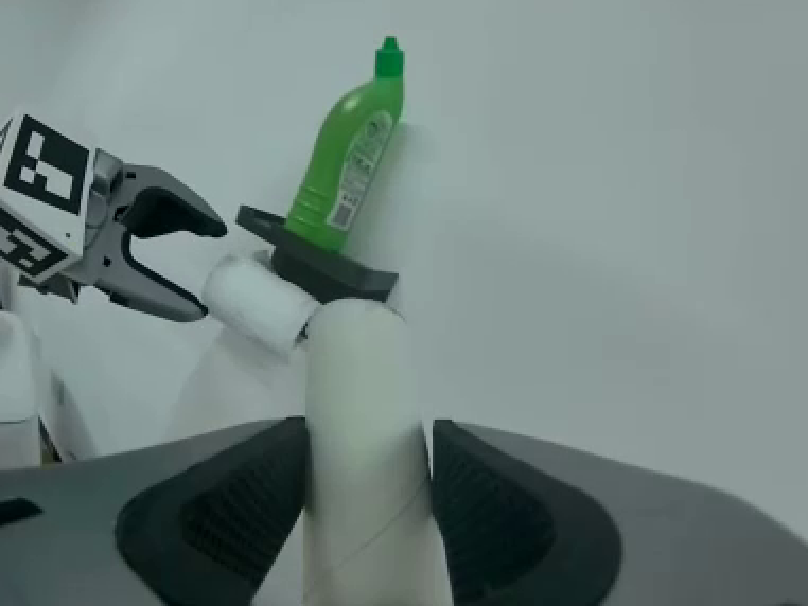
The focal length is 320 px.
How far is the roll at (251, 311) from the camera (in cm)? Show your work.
Actual span ≈ 6.6 cm
Edges: (238, 332), (276, 275)
Apparent span = √((276 - 238)² + (332 - 275)²) = 69 px
Distance from the camera = focal length · actual span / apparent span = 320 · 6.6 / 69 = 30.6 cm
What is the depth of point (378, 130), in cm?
31.2
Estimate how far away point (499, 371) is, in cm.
29.4
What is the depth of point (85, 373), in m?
0.632
